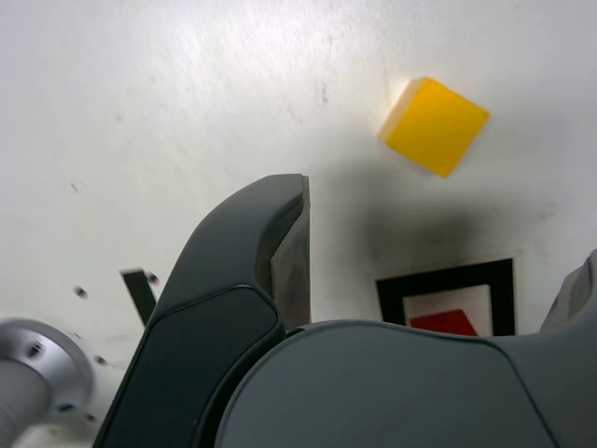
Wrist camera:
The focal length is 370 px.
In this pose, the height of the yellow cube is 3 centimeters.
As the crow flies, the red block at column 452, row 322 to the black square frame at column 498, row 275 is 5 centimeters.
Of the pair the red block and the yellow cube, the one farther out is the red block.
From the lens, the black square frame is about 26 centimeters away.
